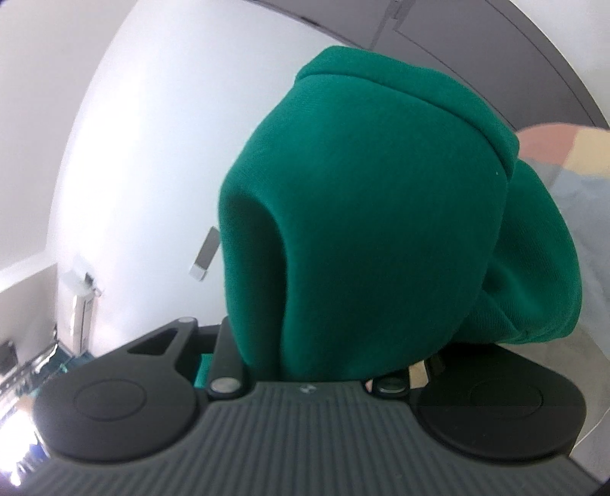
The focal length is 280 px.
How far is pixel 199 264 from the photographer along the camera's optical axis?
5.092 ft

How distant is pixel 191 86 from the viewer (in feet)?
4.181

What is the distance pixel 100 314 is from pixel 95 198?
3.076 ft

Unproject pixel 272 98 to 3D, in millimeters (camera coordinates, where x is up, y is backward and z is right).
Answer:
(689, -1271, -185)

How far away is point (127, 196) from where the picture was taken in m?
1.473

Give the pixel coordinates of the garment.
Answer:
(374, 214)

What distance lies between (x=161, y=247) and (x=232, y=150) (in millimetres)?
727

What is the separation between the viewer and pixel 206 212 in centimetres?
146.5

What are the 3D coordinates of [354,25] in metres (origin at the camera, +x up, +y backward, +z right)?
(0.941, -0.988, 0.196)

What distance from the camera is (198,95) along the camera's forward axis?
50.70 inches

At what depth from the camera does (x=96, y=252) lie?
159.4 centimetres

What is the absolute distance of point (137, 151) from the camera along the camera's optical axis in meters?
1.390

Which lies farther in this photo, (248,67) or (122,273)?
(122,273)

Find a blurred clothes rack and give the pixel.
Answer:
(27, 374)

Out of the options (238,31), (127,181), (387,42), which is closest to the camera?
(387,42)

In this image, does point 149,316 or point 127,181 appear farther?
point 149,316

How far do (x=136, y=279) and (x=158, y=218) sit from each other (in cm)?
48.7

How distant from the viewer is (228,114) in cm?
131.0

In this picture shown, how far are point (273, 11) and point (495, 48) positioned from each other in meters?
1.112

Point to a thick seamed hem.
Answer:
[412,87]
